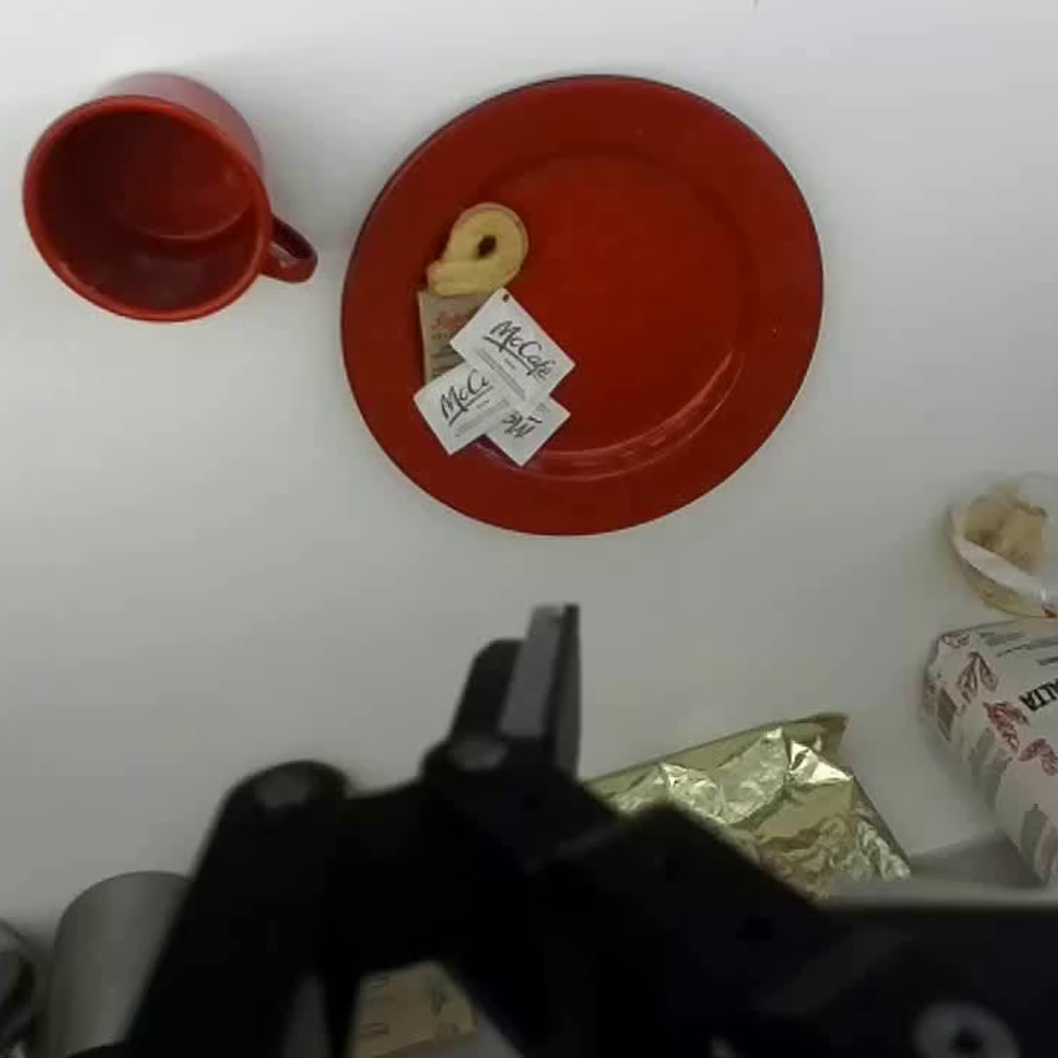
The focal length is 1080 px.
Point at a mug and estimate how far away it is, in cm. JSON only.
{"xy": [152, 206], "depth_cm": 48.3}
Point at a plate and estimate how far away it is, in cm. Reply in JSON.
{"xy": [667, 279], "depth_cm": 56.7}
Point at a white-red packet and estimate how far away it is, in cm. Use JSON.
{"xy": [1048, 750], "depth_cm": 63.8}
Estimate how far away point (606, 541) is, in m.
0.653
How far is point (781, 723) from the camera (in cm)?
77.1
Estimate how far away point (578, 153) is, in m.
0.520
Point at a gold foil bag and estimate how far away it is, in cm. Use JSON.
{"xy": [761, 803], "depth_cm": 75.0}
